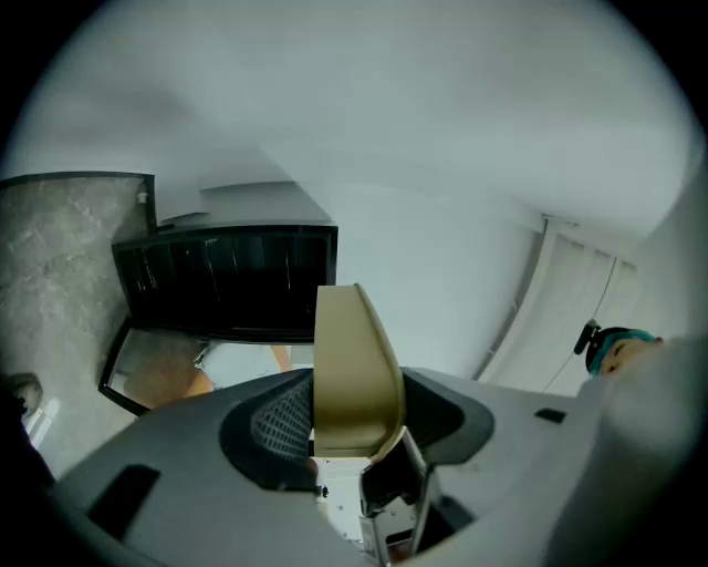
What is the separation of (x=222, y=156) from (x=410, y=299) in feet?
4.116

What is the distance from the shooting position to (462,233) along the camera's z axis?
33.72 inches

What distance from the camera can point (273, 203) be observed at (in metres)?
0.672

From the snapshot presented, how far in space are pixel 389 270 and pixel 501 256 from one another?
860 millimetres

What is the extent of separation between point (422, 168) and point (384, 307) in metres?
0.778

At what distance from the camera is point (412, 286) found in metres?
0.963

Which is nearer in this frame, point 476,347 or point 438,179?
point 438,179

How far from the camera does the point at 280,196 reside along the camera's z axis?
66.5cm

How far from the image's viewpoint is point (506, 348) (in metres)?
1.259

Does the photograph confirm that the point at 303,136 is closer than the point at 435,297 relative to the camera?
Yes

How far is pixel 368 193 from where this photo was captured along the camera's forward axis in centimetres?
71.6

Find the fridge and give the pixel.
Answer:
(227, 278)

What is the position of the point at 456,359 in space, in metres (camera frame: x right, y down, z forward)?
(0.944, 0.712, 1.356)

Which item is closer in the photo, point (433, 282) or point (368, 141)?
point (368, 141)

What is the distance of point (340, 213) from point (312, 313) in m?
0.471

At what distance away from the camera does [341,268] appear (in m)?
0.869

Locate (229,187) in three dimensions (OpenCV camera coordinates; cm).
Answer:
(-58.4, -44.5, 60.1)

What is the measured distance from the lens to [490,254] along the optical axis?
3.088 feet
